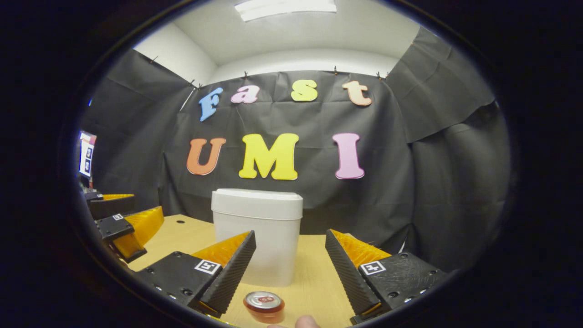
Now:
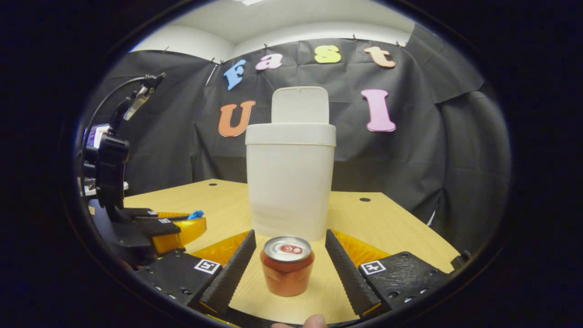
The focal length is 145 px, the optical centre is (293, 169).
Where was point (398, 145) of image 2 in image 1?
[366, 189]
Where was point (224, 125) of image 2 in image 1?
[192, 161]
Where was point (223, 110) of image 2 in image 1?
[193, 144]
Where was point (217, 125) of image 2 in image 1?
[185, 160]
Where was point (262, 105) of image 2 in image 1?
[231, 144]
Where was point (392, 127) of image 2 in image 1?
[361, 174]
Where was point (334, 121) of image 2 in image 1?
[303, 169]
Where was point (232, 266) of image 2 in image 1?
on the gripper
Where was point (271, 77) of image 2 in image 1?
[244, 112]
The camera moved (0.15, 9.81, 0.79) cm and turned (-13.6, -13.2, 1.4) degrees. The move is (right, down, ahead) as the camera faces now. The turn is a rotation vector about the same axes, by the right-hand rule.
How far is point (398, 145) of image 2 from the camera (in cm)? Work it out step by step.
In image 1: (366, 189)
Lens distortion: too large to triangulate
Depth ~ 60.6 cm
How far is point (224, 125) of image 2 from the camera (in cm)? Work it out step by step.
In image 1: (192, 161)
Lens distortion: too large to triangulate
Depth ~ 93.1 cm
